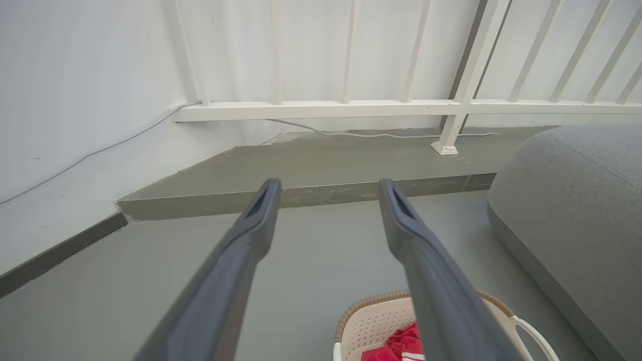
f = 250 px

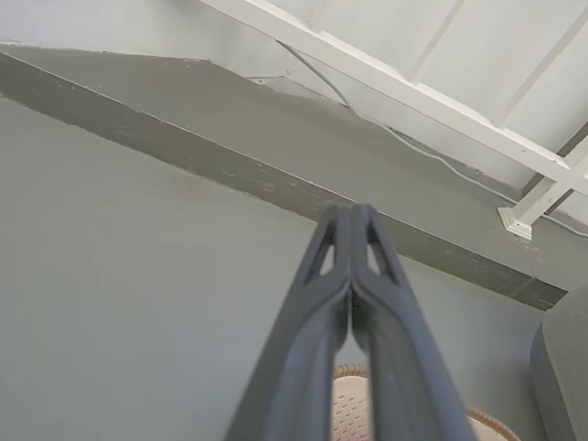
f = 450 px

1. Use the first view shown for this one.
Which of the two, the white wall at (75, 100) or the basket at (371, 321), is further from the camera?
white wall
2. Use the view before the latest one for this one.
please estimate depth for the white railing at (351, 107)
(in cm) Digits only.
70.6
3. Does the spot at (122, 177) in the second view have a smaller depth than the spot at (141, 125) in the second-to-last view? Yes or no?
No
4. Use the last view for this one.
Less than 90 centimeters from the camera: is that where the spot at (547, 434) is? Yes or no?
Yes
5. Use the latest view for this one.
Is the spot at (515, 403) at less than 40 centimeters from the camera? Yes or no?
No
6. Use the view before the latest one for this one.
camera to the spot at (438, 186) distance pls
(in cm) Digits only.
77.1
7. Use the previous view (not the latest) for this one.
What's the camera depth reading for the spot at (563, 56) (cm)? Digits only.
80.9
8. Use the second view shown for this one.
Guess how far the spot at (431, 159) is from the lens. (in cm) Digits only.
100.6
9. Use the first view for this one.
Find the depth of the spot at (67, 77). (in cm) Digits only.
43.6
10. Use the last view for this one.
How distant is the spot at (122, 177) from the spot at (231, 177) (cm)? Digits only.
16.7
